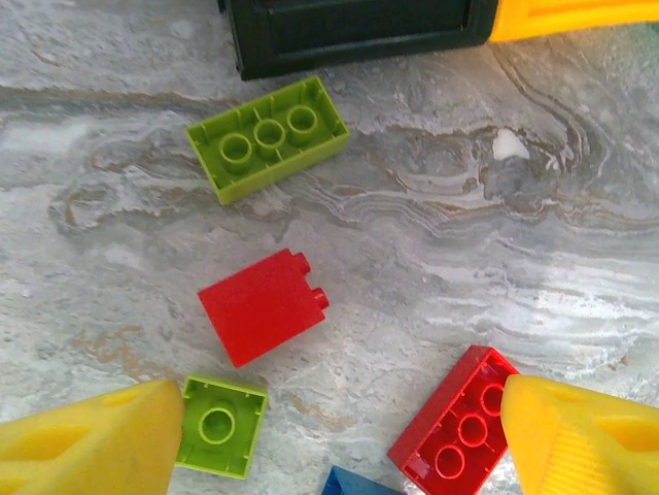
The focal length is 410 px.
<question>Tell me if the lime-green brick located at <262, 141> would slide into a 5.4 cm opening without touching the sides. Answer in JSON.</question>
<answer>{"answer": true}</answer>
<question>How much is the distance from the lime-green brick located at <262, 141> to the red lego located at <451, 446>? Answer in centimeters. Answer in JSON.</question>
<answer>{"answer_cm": 15.0}</answer>
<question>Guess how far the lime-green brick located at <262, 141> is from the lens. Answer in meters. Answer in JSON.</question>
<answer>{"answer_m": 0.175}</answer>
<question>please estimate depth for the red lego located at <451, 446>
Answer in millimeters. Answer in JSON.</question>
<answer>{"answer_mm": 164}</answer>
